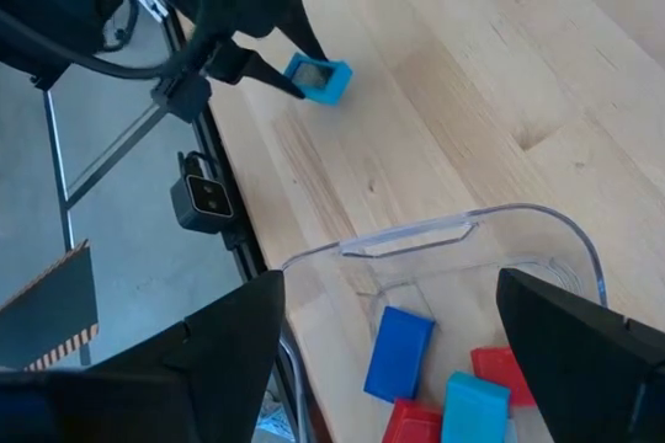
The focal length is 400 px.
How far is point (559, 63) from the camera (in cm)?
28.0
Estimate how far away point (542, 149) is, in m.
0.28
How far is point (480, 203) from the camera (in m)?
0.29
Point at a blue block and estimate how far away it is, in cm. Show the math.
Location: (404, 330)
Opposite edges: (387, 401), (409, 314)
Span in the image = √((409 − 387)² + (401 − 314)²) = 90 px
Real span ≈ 6.1 cm
Distance from the camera = focal length × real span ÷ span in the image = 400 × 6.1 ÷ 90 = 27.1 cm
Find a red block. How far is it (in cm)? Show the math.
Location: (415, 420)
Opposite edges: (389, 420), (441, 420)
Span in the image = 441 − 389 = 52 px
Real span ≈ 3.3 cm
Distance from the camera = focal length × real span ÷ span in the image = 400 × 3.3 ÷ 52 = 25.4 cm
